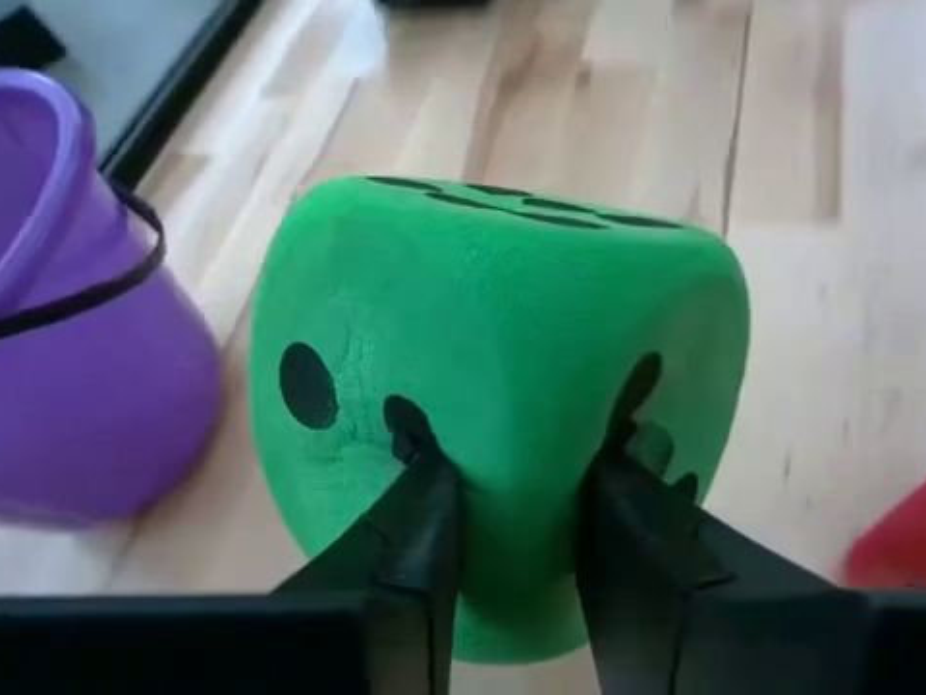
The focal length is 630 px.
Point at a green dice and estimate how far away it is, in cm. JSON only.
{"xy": [479, 300], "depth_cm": 8.5}
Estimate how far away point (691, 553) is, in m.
0.066
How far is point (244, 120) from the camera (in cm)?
41.8
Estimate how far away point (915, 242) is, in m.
0.243
